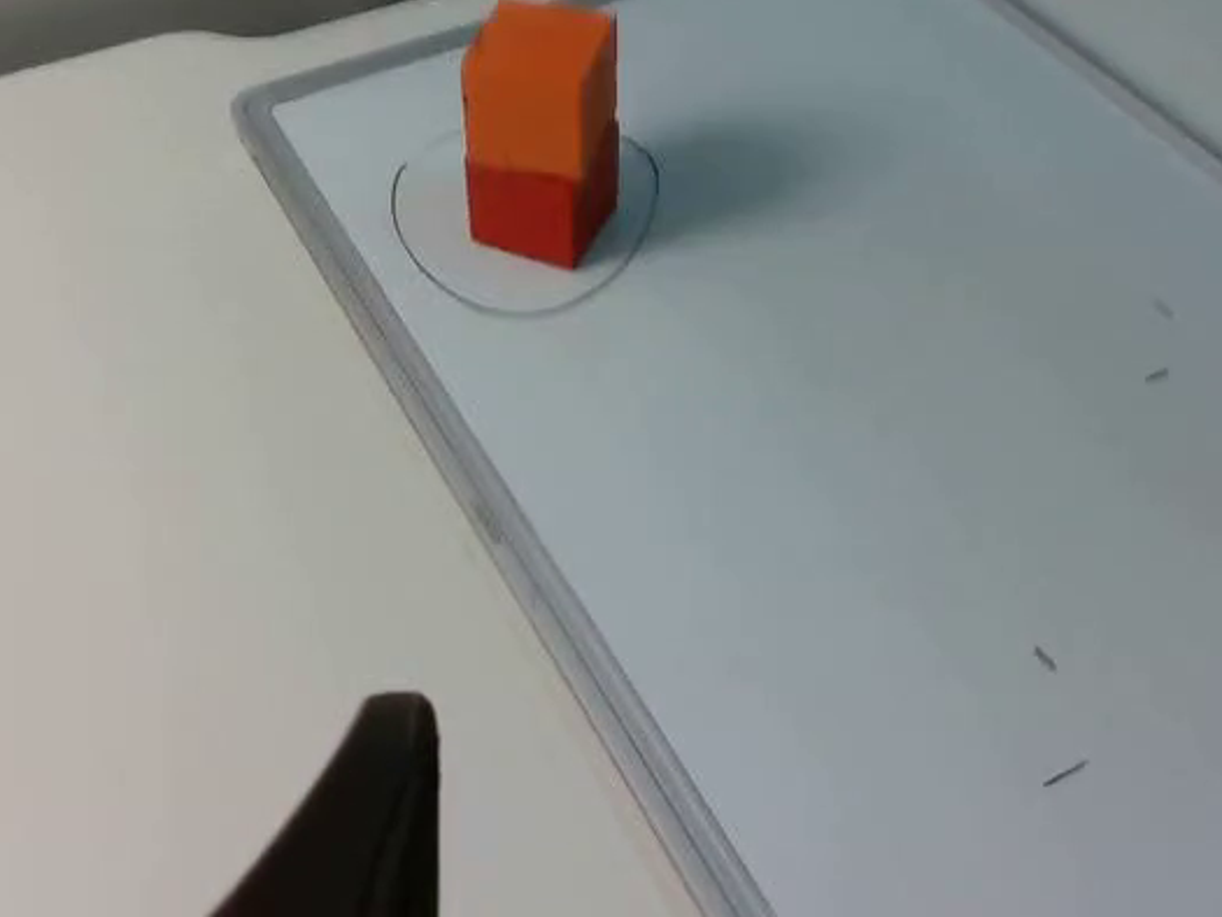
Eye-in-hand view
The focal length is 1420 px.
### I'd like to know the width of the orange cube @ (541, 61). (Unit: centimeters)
roughly 6.3 cm

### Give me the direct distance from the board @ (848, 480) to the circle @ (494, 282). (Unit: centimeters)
roughly 17.1 cm

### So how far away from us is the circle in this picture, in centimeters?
roughly 60.4 cm

